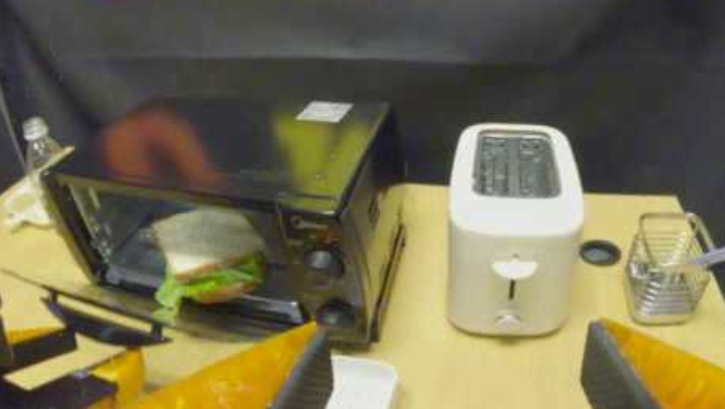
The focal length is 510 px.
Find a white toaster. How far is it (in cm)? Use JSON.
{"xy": [519, 201], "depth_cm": 44.4}
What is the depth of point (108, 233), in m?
0.482
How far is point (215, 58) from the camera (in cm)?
85.3
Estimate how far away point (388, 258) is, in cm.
52.1
